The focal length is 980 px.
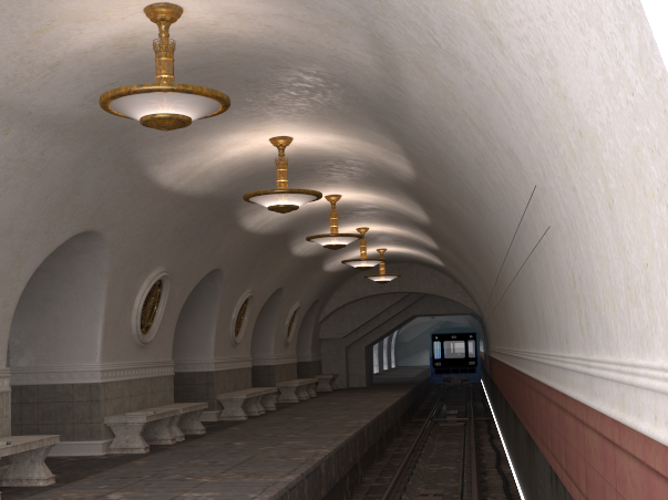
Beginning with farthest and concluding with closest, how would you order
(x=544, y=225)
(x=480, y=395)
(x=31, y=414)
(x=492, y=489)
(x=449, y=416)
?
(x=480, y=395)
(x=449, y=416)
(x=492, y=489)
(x=31, y=414)
(x=544, y=225)

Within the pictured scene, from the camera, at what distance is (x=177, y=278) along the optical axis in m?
15.9

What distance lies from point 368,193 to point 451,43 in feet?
36.7

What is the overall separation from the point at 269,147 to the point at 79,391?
165 inches

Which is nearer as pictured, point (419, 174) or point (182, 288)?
point (419, 174)

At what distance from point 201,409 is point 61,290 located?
12.5 feet

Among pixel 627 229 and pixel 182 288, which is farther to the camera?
pixel 182 288

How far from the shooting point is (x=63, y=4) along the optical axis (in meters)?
7.33

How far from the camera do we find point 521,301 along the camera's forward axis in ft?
33.3

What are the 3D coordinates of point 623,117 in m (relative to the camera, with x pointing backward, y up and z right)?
(-3.02, 0.40, 0.88)

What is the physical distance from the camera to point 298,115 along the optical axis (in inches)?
443

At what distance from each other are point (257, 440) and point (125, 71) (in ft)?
23.3

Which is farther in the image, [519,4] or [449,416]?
[449,416]

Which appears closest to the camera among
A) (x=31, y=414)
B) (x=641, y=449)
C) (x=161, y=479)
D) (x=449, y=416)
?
(x=641, y=449)

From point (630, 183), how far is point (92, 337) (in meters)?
11.1

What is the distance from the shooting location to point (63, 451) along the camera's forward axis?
1321cm

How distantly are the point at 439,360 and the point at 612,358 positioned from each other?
38240 millimetres

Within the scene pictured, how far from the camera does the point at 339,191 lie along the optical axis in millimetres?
16893

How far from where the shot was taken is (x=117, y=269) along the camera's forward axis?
1327 cm

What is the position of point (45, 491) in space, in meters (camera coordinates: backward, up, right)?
(-9.65, -2.40, -2.86)

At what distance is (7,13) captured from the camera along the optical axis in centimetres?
716

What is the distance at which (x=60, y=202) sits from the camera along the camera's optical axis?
10.7 meters

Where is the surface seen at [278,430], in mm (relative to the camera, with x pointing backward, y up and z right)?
(-16152, -2998, -917)
